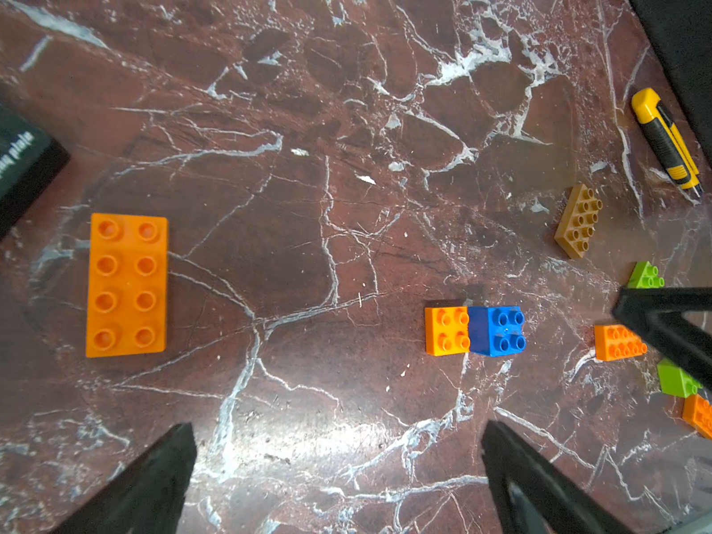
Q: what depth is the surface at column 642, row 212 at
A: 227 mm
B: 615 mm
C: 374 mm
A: C: 374 mm
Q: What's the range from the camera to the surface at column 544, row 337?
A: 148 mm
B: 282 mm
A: B: 282 mm
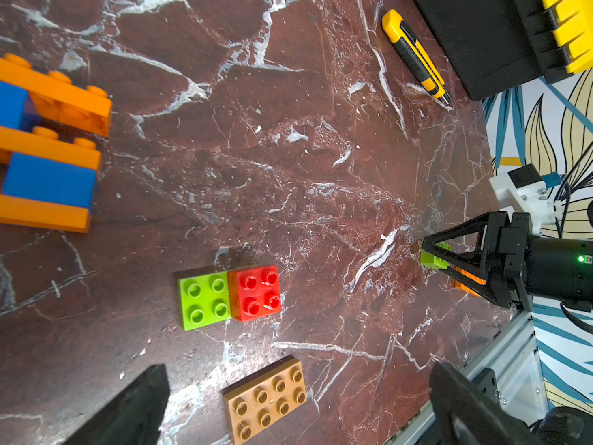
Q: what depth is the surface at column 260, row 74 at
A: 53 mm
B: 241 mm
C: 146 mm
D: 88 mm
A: B: 241 mm
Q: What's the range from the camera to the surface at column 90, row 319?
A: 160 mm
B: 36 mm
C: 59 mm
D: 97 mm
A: A: 160 mm
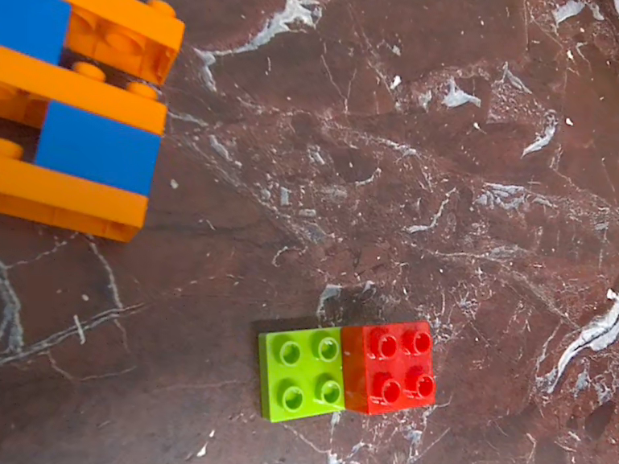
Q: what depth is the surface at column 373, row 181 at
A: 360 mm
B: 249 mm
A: B: 249 mm
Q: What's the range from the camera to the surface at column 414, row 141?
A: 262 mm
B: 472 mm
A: A: 262 mm
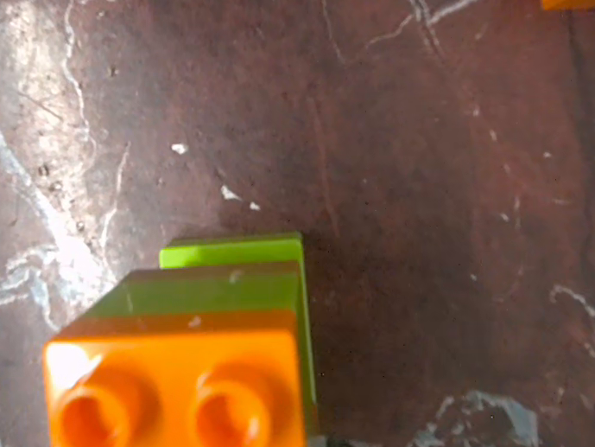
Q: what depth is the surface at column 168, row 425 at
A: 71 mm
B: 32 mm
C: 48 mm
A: A: 71 mm
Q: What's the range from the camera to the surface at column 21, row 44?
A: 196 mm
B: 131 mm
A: B: 131 mm
